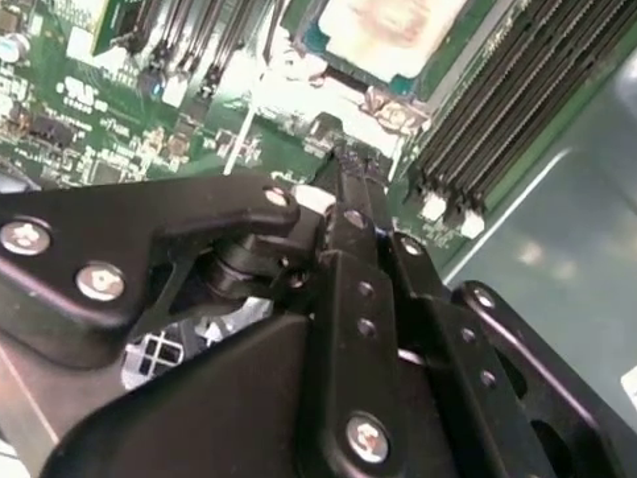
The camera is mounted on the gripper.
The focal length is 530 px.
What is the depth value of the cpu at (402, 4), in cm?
17.8 cm
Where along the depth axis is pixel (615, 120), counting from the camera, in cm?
19.5 cm
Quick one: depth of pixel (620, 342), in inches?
6.3 in
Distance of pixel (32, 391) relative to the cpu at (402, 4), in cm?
16.5 cm
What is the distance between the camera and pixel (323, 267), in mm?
100 mm
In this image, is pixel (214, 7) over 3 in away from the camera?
yes
